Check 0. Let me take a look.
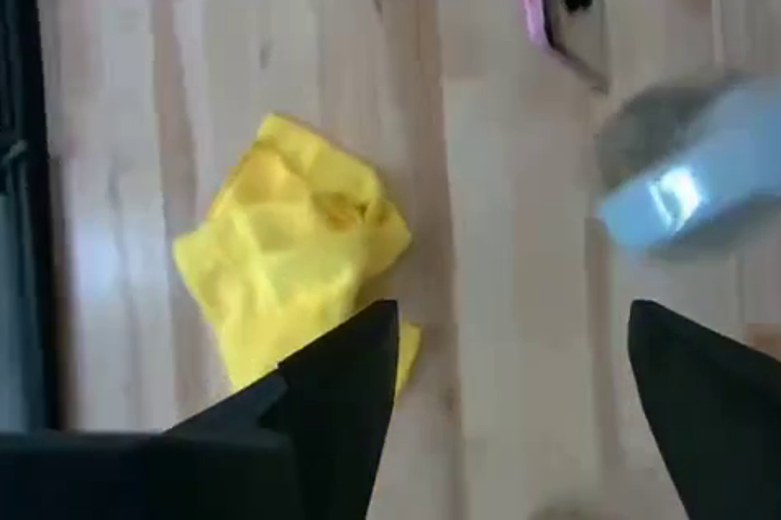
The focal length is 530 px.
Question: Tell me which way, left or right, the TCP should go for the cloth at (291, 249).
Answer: left

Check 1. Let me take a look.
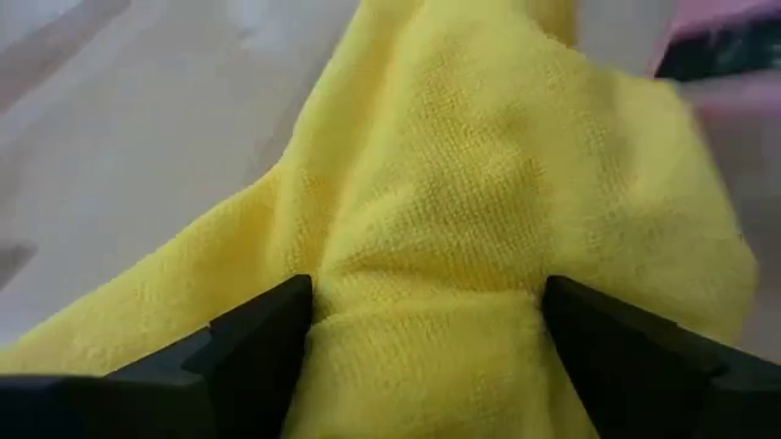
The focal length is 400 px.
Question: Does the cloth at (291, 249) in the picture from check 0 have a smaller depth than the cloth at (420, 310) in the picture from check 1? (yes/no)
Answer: no

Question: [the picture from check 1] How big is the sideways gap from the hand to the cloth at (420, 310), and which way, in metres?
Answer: 0.004 m to the left

